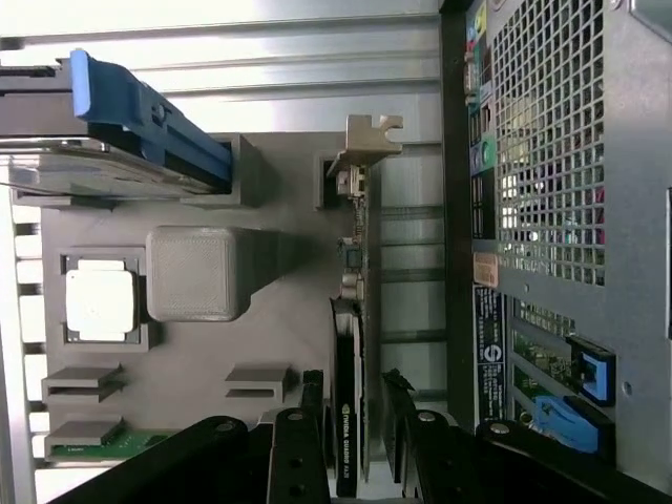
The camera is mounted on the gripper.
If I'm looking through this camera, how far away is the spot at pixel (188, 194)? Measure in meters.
0.219m
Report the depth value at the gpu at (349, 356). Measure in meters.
0.185m
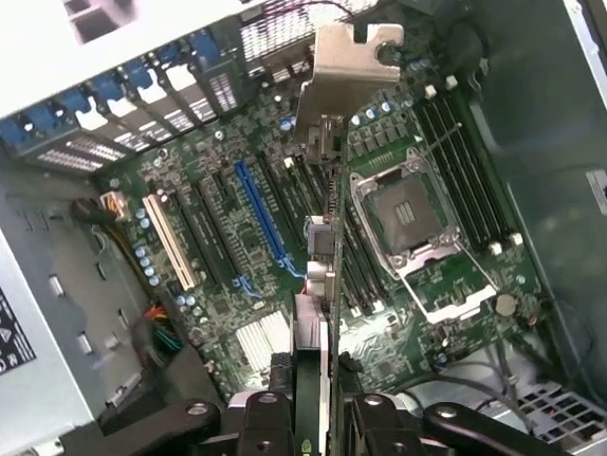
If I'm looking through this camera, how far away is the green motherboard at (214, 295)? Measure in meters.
0.366m
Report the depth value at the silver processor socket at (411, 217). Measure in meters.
0.375m
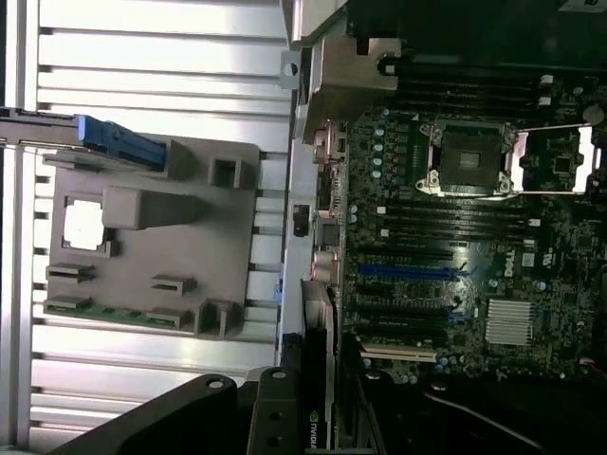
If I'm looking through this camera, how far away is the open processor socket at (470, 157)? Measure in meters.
0.368m
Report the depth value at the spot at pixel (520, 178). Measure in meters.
0.355m
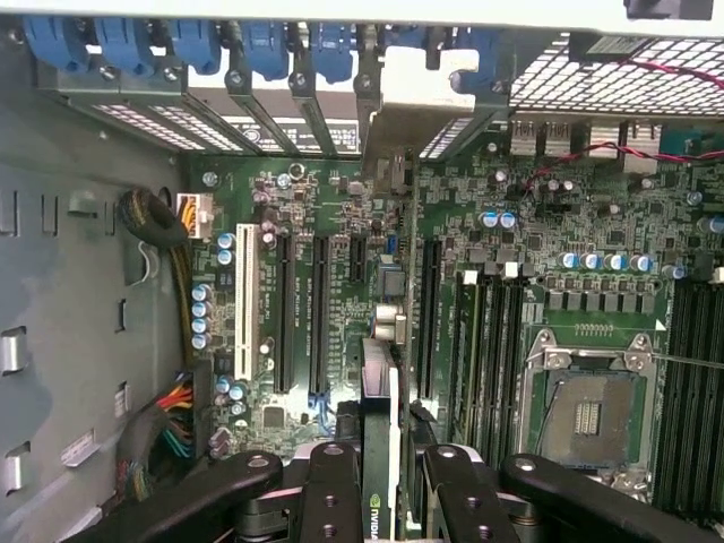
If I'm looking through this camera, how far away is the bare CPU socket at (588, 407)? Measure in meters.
0.257m
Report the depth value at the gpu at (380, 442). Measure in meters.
0.126m
